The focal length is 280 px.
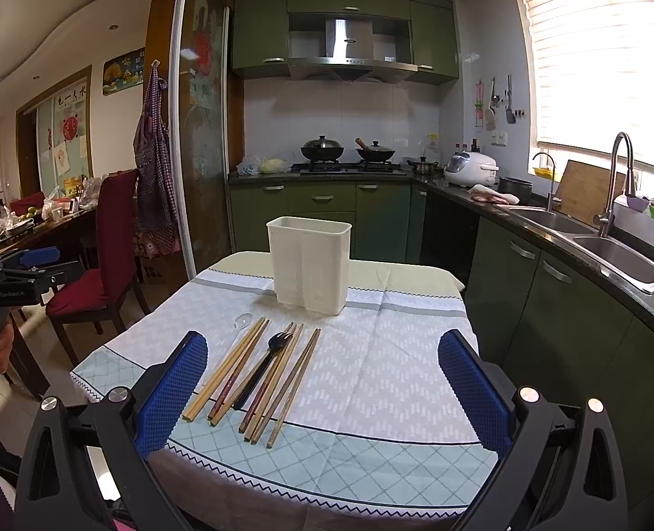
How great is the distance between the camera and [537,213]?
1016mm

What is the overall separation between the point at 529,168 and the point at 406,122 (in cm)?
123.2

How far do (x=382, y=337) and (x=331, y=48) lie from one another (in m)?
2.120

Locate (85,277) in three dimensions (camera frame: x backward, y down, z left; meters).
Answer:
(-1.133, 0.080, 1.320)

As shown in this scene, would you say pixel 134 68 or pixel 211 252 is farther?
pixel 134 68

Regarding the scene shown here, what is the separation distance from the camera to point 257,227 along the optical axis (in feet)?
6.426

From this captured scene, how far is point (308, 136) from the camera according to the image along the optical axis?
218.9 centimetres

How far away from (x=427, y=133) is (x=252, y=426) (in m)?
2.562

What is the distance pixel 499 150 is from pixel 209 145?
6.115 feet

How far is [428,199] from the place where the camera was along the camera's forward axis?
159.4 centimetres

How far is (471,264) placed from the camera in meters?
1.170

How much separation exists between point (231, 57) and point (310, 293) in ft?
6.480

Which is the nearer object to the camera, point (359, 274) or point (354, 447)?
point (354, 447)

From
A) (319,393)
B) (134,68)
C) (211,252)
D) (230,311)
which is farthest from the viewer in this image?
(134,68)

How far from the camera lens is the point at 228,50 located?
1.508m

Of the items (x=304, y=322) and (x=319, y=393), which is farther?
(x=304, y=322)

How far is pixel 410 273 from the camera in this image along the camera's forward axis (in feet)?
2.175

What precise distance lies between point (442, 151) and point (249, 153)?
5.461ft

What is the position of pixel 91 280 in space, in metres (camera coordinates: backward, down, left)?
(-1.104, 0.091, 1.230)

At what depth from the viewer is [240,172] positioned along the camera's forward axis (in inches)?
77.16

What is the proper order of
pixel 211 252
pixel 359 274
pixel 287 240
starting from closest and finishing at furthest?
pixel 287 240, pixel 359 274, pixel 211 252

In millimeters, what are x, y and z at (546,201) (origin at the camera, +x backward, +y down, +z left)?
(-1148, -331, -1171)

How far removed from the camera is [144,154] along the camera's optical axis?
3.673 ft
